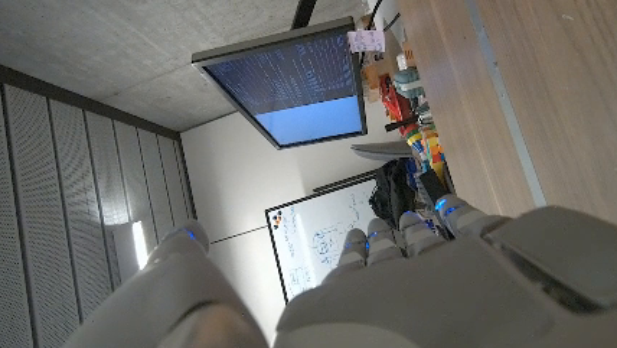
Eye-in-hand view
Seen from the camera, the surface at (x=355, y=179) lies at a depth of two hundred nine centimetres.
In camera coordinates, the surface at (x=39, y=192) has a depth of one hundred forty-six centimetres.
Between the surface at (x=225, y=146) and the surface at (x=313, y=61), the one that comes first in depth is the surface at (x=313, y=61).
